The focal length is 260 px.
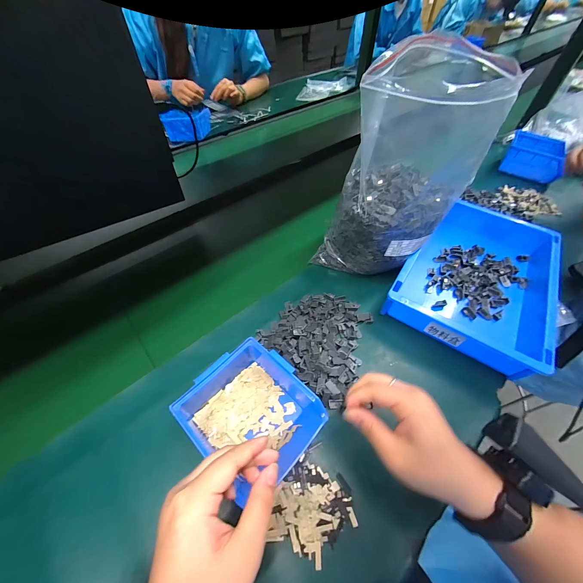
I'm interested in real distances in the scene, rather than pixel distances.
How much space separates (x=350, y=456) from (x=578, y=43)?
1.183 metres

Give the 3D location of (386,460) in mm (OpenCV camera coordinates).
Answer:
(81, 144, 219)

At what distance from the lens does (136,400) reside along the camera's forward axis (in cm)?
35.1

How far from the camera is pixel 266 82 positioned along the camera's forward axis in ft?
3.911

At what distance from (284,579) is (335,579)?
5.0 cm

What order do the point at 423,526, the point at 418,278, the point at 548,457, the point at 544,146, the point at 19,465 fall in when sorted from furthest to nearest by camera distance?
the point at 544,146 > the point at 418,278 > the point at 19,465 > the point at 423,526 > the point at 548,457

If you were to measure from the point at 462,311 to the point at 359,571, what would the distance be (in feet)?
1.199

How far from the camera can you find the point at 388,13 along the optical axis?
1.500m

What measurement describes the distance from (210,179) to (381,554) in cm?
153.9

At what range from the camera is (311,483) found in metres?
0.291

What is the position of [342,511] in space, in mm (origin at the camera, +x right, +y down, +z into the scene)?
(55, 239, 278)

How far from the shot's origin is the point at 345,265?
47.1cm

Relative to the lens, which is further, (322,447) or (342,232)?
(342,232)

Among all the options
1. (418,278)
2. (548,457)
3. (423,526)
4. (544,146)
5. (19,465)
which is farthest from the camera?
(544,146)

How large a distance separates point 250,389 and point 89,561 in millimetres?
235

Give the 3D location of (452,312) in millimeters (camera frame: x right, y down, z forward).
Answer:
(266, 34, 424)

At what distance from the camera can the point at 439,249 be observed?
0.511 meters

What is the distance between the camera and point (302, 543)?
262mm

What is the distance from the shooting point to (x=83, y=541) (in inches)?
11.08

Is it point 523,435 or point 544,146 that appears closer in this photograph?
point 523,435

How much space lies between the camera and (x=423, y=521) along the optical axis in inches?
10.58

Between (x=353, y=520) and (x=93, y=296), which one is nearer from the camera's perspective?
(x=353, y=520)

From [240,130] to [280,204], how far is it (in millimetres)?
429
